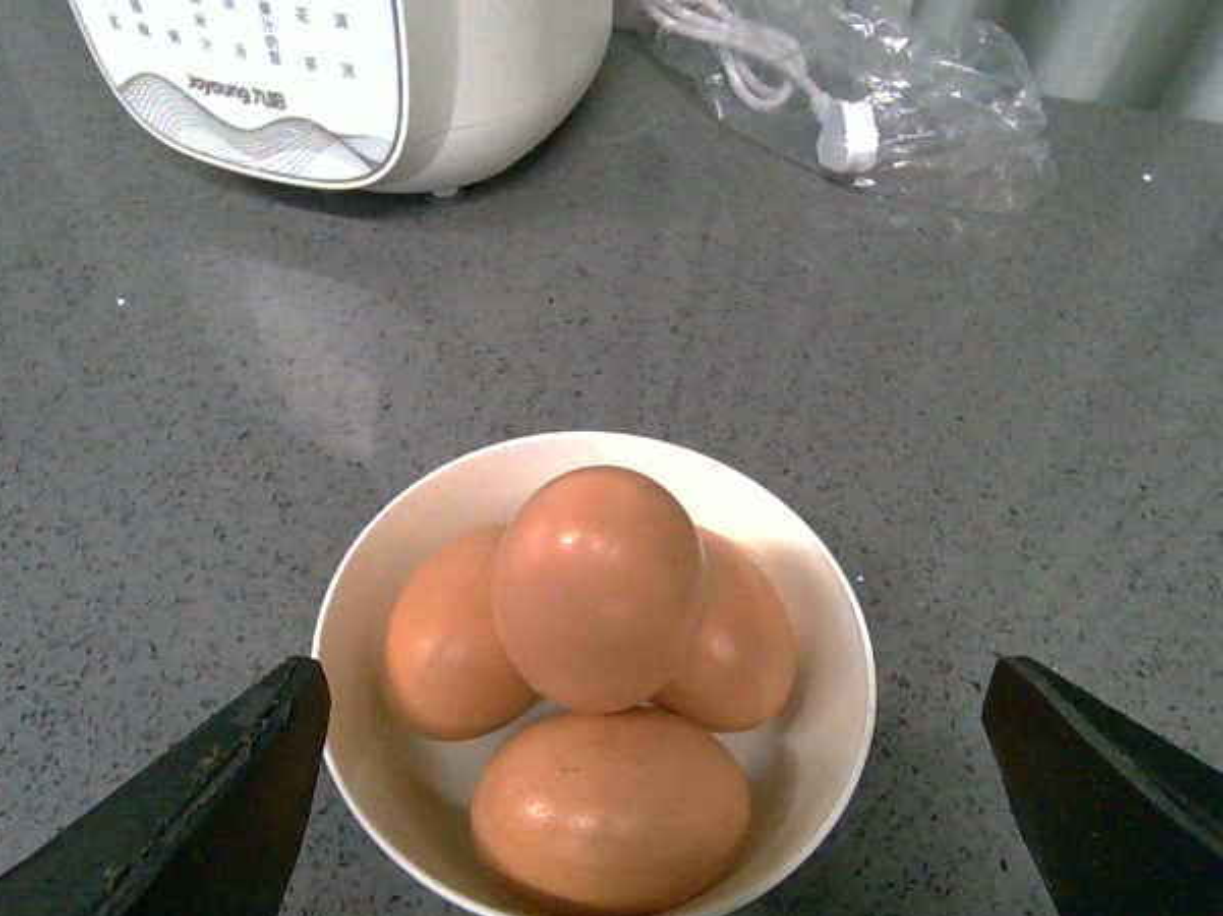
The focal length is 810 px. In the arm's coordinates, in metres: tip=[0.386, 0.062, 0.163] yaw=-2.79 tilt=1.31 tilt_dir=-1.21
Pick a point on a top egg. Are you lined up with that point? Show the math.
Top egg: pixel (601, 568)
Where the gripper would land if it went straight down: (612, 865)
Error right in the image: about -0.003 m
Error up in the image: about 0.035 m
Image right, in the arm's axes = (cos(yaw), sin(yaw)) = (cos(-2.79), sin(-2.79)) = (-0.939, -0.344)
Image up, in the arm's axes = (-sin(yaw), cos(yaw)) = (0.344, -0.939)
Move = error right * image right + error up * image up = -0.003 * (-0.939, -0.344) + 0.035 * (0.344, -0.939) = (0.015, -0.032) m
Goal = tip + move = (0.386, 0.062) + (0.015, -0.032) = (0.401, 0.030) m
Distance to move = sqrt(0.015^2 + (-0.032)^2) = 0.035 m
Lined up (within 0.02 m)? 0.035 >= 0.02, so no
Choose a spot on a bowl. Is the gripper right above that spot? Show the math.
Bowl: pixel (401, 782)
Where the gripper would land if it went straight down: (612, 865)
Error right in the image: about -0.042 m
Error up in the image: about 0.022 m
Image right, in the arm's axes = (cos(yaw), sin(yaw)) = (cos(-2.79), sin(-2.79)) = (-0.939, -0.344)
Image up, in the arm's axes = (-sin(yaw), cos(yaw)) = (0.344, -0.939)
Move = error right * image right + error up * image up = -0.042 * (-0.939, -0.344) + 0.022 * (0.344, -0.939) = (0.047, -0.006) m
Goal = tip + move = (0.386, 0.062) + (0.047, -0.006) = (0.433, 0.056) m
Distance to move = sqrt(0.047^2 + (-0.006)^2) = 0.047 m
Lined up (within 0.02 m)? 0.047 >= 0.02, so no
